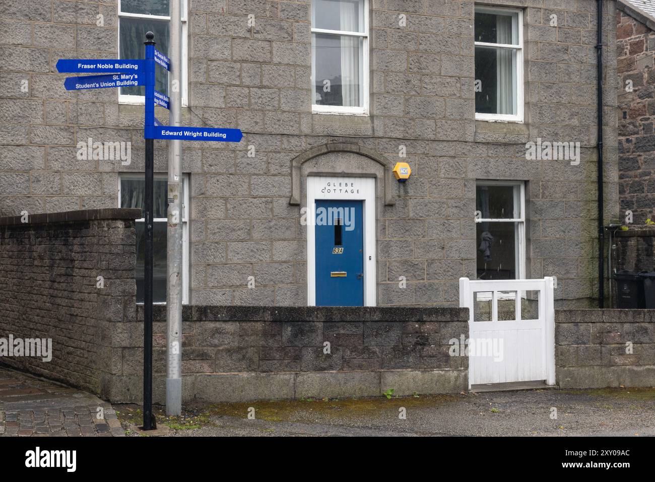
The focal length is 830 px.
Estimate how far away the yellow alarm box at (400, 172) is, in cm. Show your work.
Edge pixels: (402, 161), (402, 182)
Physical span: about 32.9 cm
Apparent span = 182 - 161 = 21 px
Depth = focal length * physical span / apparent span = 830 * 32.9 / 21 = 1300.3 cm
